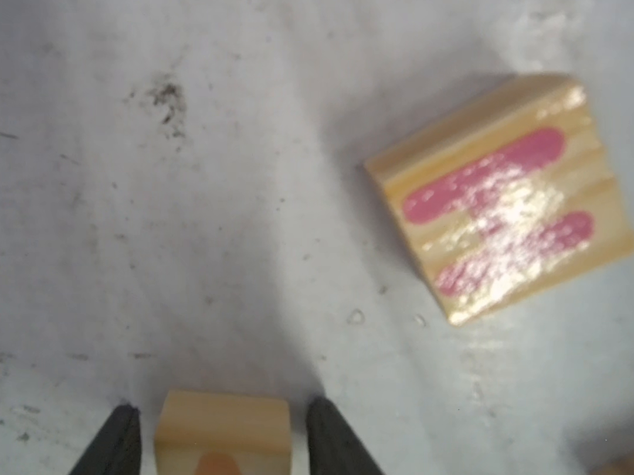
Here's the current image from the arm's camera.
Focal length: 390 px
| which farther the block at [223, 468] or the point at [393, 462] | the point at [393, 462] |
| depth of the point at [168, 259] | 83mm |
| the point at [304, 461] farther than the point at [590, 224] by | 34mm |
